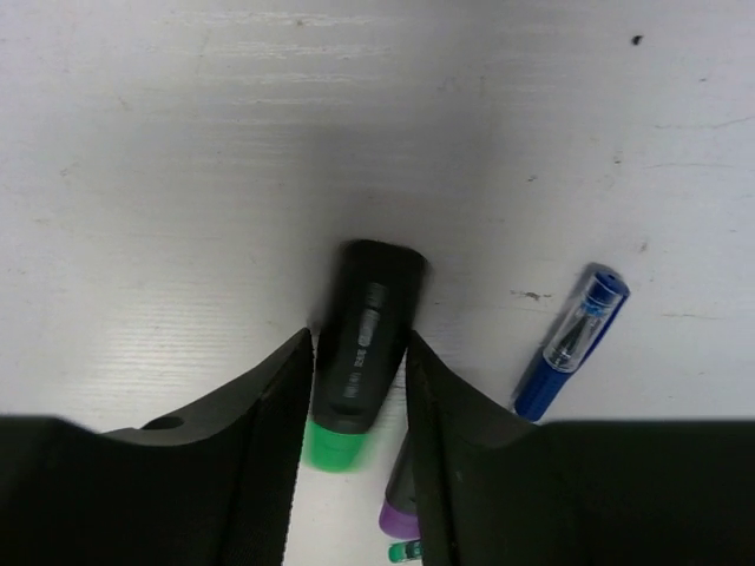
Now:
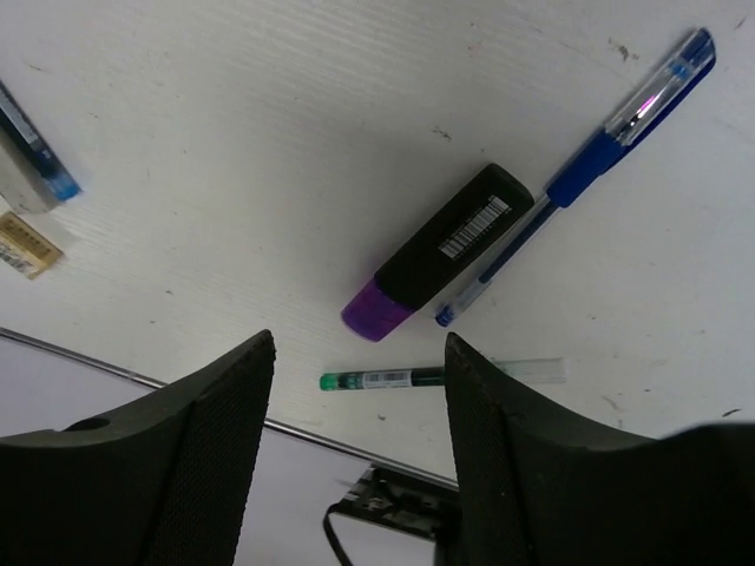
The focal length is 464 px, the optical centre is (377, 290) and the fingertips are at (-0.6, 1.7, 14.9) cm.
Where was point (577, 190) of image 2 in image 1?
[541, 409]
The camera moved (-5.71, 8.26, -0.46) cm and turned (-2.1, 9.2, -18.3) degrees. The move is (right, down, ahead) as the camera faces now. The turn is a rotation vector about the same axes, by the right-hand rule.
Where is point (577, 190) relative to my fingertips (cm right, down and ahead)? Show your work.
Same point in image 1: (541, 409)
Lens distortion: small
Without the rotation = (541, 409) rotated by (2.1, -9.2, 18.3) degrees = (421, 419)
Shift in y = 419 - 190 = 229 px
Pixels from centre = 419 - 290 = 129 px
Depth = (focal length * move down - pixels from centre * move ahead) / shift = (464 * 8.26 - 129 * (-0.46)) / 229 = (3832.64 - (-59.34)) / 229 = 3891.98 / 229 = 17.0 cm
Right of the camera = (x - centre x) * depth / focal length = (577 - 377) * 17.0 / 464 = 7.3 cm
Down from the camera = (y - centre y) * depth / focal length = (190 - 290) * 17.0 / 464 = -3.7 cm
Offset = (right, down, depth) - fingertips = (7.3, -3.7, 17.0) - (-0.6, 1.7, 14.9) = (7.9, -5.4, 2.1) cm
If I closed now, would that point be between the fingertips? no
